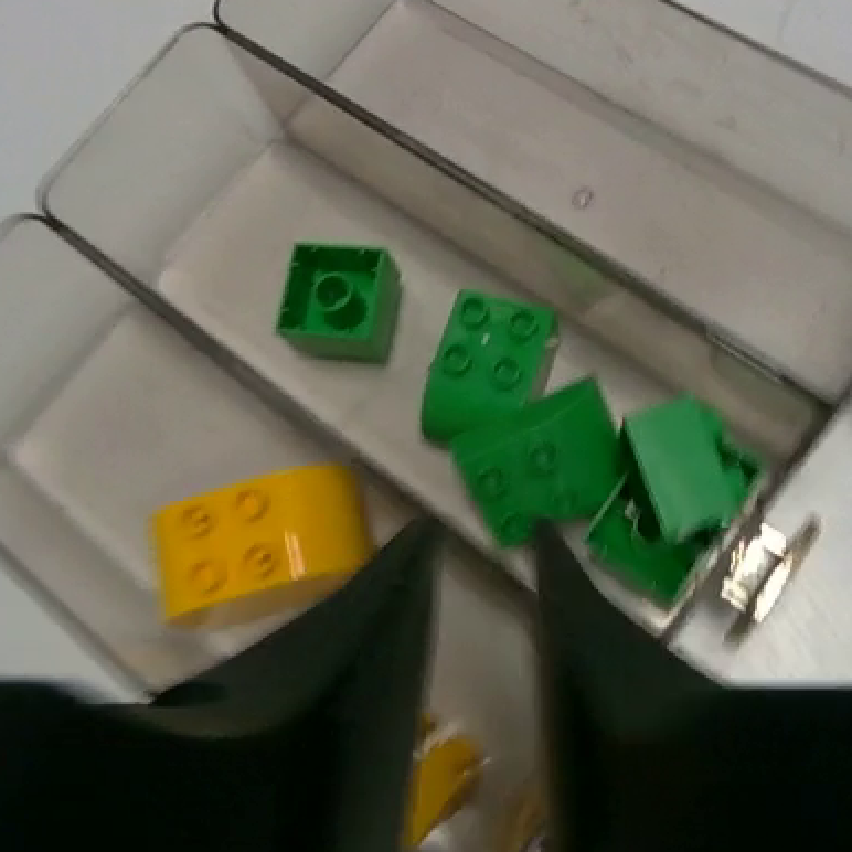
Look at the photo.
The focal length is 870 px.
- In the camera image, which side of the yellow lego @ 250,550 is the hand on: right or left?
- Right
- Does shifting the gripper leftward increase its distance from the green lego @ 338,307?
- No
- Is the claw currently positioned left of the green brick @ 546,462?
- Yes
